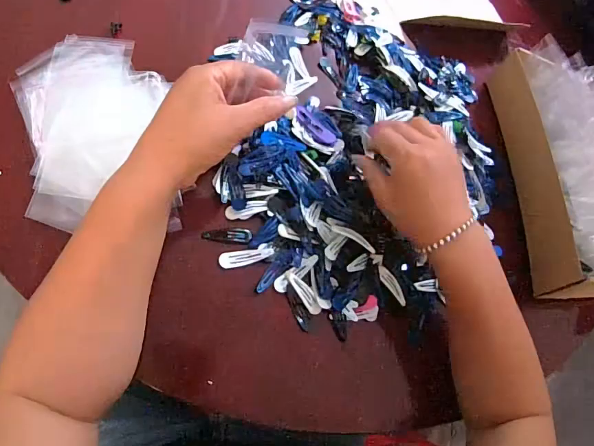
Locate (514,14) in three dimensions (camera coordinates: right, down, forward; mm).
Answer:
(445, -396, 683)

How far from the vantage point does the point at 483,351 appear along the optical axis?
1.083 feet

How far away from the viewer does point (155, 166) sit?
27.3 centimetres

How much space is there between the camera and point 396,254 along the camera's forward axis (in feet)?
1.366

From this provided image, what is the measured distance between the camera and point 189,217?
37.0 cm

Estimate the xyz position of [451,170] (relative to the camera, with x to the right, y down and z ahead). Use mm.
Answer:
(135, -44, 350)

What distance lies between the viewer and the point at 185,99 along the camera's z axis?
0.283 metres

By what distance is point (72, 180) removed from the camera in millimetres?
334

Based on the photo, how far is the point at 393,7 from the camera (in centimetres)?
55.2

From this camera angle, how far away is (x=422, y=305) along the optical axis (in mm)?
413

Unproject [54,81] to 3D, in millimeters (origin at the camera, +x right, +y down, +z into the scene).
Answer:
(-240, -140, 356)

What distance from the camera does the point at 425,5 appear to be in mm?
575
